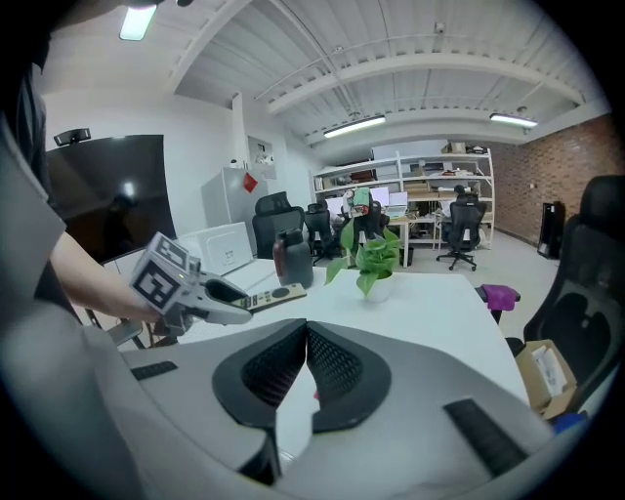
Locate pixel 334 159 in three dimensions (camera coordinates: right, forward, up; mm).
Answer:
(769, 3894, 2581)

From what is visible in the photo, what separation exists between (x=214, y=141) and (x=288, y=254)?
195.4cm

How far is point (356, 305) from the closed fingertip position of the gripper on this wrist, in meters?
0.348

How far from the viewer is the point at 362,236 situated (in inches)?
71.48

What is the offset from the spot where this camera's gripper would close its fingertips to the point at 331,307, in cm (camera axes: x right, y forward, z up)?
(7.6, 30.7, -12.1)

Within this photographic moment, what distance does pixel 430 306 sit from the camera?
31.9 centimetres

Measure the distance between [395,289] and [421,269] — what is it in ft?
6.454

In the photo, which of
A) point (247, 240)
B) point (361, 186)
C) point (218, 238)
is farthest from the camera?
point (361, 186)

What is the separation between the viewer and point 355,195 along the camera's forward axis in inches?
61.93

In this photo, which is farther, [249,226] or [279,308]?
[249,226]

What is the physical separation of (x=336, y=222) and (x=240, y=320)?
8.248 feet

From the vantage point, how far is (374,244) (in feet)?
1.156

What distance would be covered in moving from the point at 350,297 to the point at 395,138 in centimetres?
382.5

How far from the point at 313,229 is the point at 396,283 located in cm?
204.3

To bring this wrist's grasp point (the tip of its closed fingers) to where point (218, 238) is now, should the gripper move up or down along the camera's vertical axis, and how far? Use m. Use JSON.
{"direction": "up", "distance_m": 0.100}

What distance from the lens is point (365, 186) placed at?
9.104 ft

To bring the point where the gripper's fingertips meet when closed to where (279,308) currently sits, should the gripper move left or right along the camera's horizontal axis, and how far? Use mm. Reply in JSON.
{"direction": "left", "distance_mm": 82}

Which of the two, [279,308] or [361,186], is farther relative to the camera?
[361,186]

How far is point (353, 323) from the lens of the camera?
0.334m

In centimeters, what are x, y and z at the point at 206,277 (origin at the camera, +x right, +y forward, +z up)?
(-18.8, 24.0, -5.5)

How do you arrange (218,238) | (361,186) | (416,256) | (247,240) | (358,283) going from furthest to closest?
(361,186)
(416,256)
(247,240)
(218,238)
(358,283)

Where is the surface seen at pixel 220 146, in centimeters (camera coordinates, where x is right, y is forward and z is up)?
(-110.4, 147.6, 127.2)

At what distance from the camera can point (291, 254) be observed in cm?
47.5

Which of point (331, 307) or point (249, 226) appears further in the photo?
point (249, 226)

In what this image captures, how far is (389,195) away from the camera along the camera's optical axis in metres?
2.299

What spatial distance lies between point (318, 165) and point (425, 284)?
3.982 m

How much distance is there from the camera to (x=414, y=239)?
8.591ft
